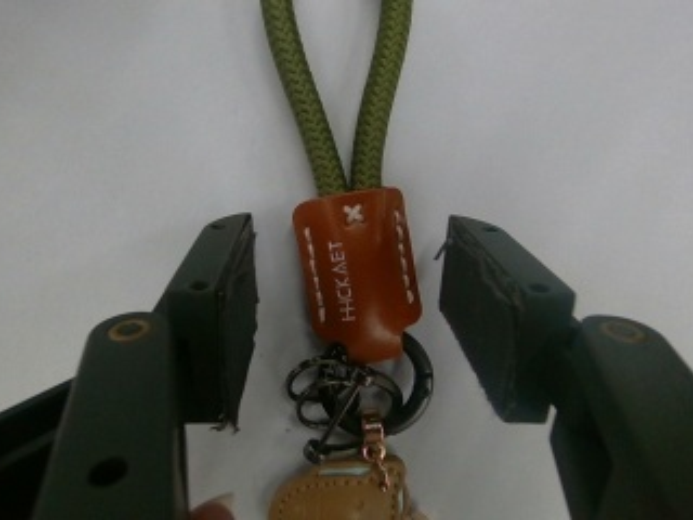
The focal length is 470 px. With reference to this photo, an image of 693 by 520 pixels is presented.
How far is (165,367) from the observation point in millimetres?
63

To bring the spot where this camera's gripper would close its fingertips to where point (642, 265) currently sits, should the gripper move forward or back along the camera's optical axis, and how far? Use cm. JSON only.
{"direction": "forward", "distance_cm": 2.6}

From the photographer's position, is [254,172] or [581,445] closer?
[581,445]

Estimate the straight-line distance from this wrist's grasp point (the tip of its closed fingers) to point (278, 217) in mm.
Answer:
16

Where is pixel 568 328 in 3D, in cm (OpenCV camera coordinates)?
(3.4, 1.1, 7.5)

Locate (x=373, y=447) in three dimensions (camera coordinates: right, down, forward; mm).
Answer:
(6, 46, 115)

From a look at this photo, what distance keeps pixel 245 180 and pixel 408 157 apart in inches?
1.58

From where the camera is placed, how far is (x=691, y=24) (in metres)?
0.130

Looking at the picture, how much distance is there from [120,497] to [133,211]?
0.240ft

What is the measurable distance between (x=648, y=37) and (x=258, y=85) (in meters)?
0.103

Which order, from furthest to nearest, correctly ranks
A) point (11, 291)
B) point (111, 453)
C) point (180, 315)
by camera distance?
point (11, 291)
point (180, 315)
point (111, 453)

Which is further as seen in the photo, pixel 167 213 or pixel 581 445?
pixel 167 213

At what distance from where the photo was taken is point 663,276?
13.6cm

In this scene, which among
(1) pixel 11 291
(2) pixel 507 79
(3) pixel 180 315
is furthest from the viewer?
(2) pixel 507 79

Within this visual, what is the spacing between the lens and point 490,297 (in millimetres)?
83

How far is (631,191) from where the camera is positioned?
131mm

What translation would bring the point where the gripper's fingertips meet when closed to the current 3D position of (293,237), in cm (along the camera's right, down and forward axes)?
(-1.2, -0.1, 0.5)

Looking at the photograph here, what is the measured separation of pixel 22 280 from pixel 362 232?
0.251 feet

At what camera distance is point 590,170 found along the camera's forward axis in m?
0.128

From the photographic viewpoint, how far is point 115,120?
10.2 cm

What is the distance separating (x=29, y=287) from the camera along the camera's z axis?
0.331ft

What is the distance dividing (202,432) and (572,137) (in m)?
0.120

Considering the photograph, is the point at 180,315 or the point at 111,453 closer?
the point at 111,453

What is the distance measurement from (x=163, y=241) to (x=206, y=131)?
2.7cm

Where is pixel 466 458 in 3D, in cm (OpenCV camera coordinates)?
(3.2, 5.3, 12.8)

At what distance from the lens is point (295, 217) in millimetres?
105

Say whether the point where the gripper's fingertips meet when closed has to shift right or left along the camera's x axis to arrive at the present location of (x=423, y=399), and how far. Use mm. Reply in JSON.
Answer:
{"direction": "right", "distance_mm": 20}
